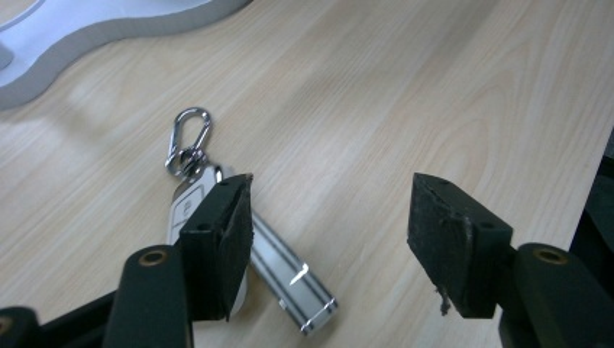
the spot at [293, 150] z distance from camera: 7.0 inches
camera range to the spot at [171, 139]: 7.1 inches
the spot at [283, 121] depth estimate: 7.3 inches
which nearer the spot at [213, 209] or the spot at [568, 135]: the spot at [213, 209]
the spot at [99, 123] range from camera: 7.4 inches
